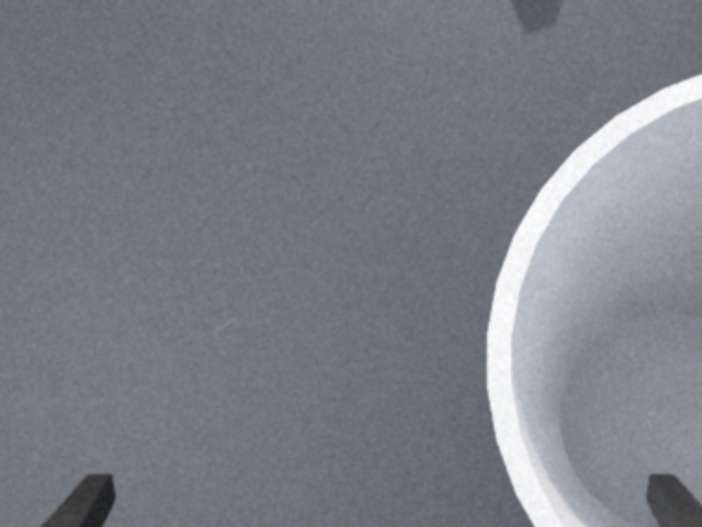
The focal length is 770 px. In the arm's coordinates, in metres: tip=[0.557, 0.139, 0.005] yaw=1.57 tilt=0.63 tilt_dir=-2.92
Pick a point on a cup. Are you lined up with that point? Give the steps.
Cup: at (691, 344)
Where the gripper would land if lowered straight down: (440, 486)
Offset right in the picture ≈ 0.060 m
Offset up in the picture ≈ 0.032 m
Picture right, in the arm's axes = (cos(yaw), sin(yaw)) = (cos(1.57), sin(1.57)) = (0.001, 1.000)
Picture up, in the arm's axes = (-sin(yaw), cos(yaw)) = (-1.000, 0.001)
Move = offset right × picture right + offset up × picture up = 0.060 × (0.001, 1.000) + 0.032 × (-1.000, 0.001) = (-0.032, 0.060) m
New position = tip + move = (0.557, 0.139) + (-0.032, 0.060) = (0.525, 0.199) m
Length of the move = √((-0.032)² + 0.060²) = 0.068 m
Lined up (within 0.02 m)? 0.068 ≥ 0.02, so no
